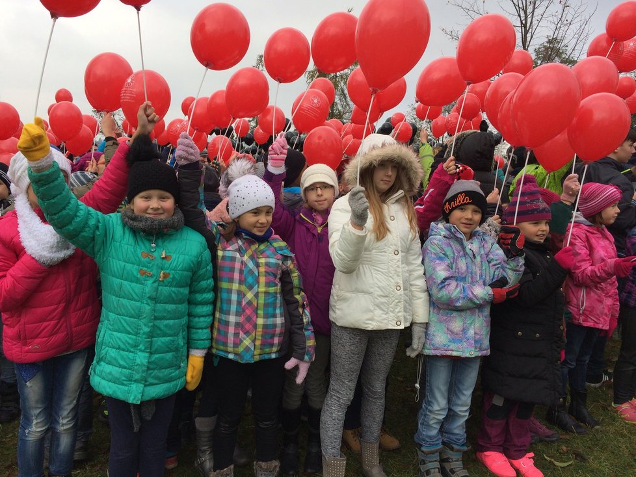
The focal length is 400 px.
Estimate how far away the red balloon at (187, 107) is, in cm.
814.8
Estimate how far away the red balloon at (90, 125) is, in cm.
680.5
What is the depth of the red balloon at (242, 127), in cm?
680.5
